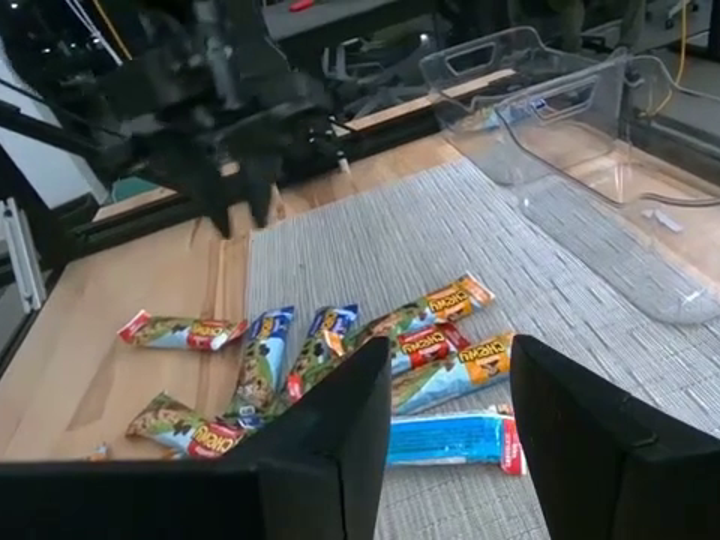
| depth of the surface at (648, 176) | 46.5 cm. |
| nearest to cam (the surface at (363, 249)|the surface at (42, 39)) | The surface at (363, 249). |
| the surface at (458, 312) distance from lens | 38.0 cm. |
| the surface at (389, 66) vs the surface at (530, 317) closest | The surface at (530, 317). |
